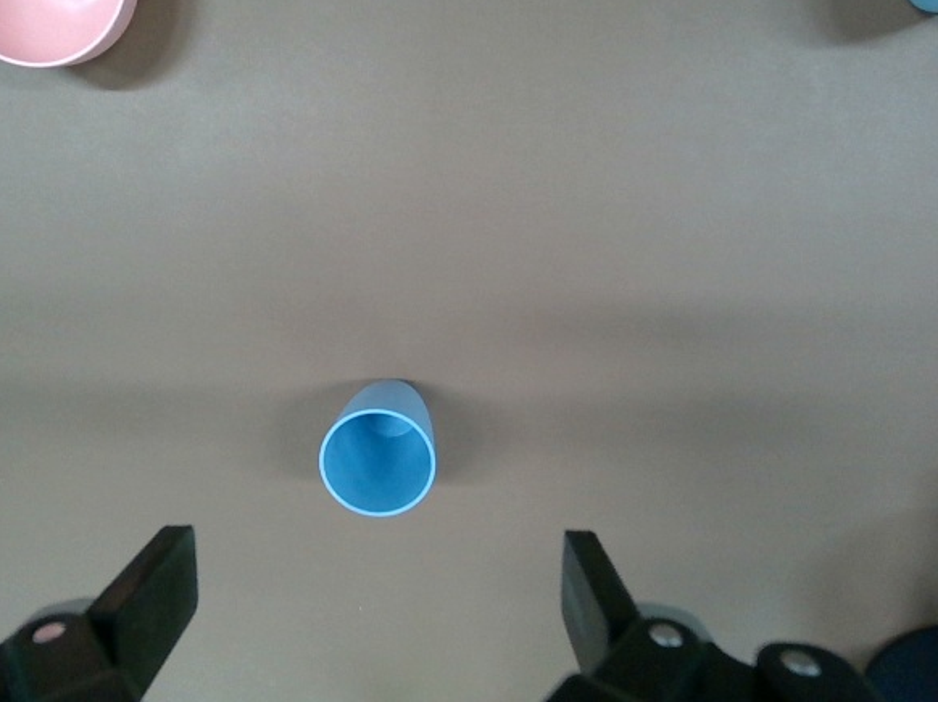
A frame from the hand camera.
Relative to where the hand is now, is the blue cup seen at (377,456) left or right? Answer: Left, that's it.
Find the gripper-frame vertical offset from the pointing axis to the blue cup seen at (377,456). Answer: Move the gripper 8.6 centimeters down.
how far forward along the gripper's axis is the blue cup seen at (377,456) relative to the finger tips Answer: 31.7 centimeters or so.
